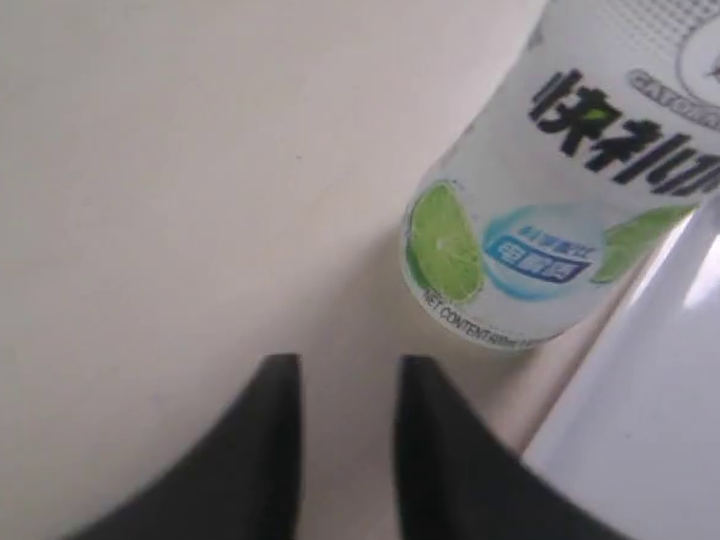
lens-to-spot at <439, 407> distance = 9.6 cm
the spot at <380, 401> distance from viewpoint = 20.1 cm
measured distance the spot at <420, 131> to the spot at <439, 407> = 19.6 cm
distance camera to the spot at <420, 131> = 27.2 cm
